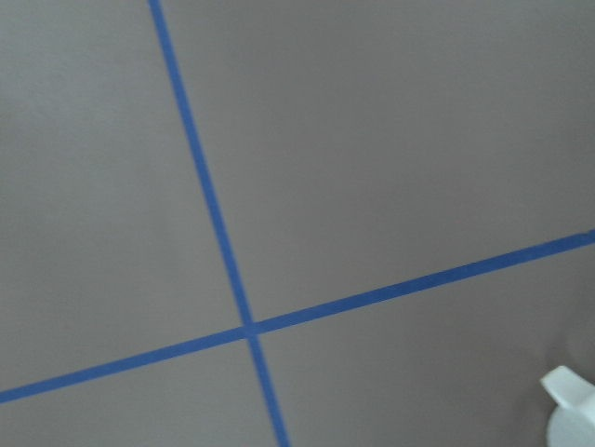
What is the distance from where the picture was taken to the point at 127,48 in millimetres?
361

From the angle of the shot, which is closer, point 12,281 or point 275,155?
point 275,155

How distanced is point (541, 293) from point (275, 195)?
209 mm

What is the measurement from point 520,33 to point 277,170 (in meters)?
0.207

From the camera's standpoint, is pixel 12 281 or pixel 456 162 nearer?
pixel 456 162

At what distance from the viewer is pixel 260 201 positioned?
34.3cm

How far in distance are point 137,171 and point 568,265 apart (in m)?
0.339

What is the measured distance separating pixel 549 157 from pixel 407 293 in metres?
0.143

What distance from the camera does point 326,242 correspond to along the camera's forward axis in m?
0.335

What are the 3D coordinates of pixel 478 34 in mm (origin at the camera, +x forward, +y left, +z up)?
(323, -135, 143)

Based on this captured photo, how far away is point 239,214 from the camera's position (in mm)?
345

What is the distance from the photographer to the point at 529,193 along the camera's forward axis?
0.316 metres

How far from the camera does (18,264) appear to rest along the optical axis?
37.1 cm

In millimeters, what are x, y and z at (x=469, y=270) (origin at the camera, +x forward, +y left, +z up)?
(320, -126, -33)

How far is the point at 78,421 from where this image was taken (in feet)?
1.182

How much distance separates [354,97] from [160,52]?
0.542ft

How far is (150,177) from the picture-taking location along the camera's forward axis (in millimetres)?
356

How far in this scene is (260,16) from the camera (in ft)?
1.137

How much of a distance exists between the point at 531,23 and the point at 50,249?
421 mm

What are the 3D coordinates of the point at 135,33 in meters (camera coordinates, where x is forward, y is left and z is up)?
(0.361, 0.136, 0.161)

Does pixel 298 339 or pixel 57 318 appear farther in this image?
pixel 57 318
